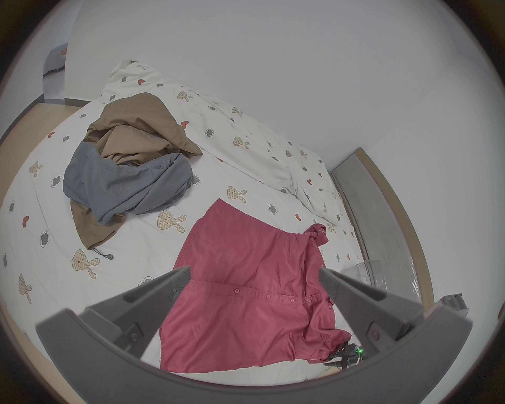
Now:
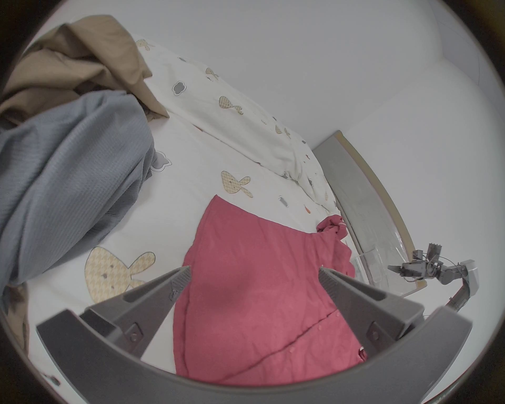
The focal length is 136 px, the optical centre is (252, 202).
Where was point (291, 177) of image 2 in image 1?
[290, 192]
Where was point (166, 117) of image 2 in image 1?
[201, 154]
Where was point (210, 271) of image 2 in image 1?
[206, 228]
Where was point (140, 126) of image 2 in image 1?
[186, 167]
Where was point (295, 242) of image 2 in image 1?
[267, 233]
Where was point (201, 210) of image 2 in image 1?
[211, 204]
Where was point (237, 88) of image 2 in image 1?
[258, 120]
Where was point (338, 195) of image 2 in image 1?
[355, 212]
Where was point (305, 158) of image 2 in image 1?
[316, 176]
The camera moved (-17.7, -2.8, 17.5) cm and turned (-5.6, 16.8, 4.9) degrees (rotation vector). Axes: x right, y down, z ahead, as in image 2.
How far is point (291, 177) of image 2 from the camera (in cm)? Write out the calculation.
In image 1: (290, 192)
Lens distortion: small
With the camera's turn undone = (290, 192) rotated by (5.6, -16.8, -4.9) degrees = (248, 178)
Disparity in x = 248 - 291 = -43 px
Pixels from centre = 248 - 252 = -4 px
Depth = (focal length × move right - pixels from centre × move ahead) / disparity = (136 × (-17.7) - (-4) × 17.5) / (-43) = (-2407.2 - (-70)) / (-43) = -2337.2 / (-43) = 54.4 cm
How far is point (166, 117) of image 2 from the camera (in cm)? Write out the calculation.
In image 1: (201, 154)
Lens distortion: too large to triangulate
Depth by eye ≈ 24.7 cm
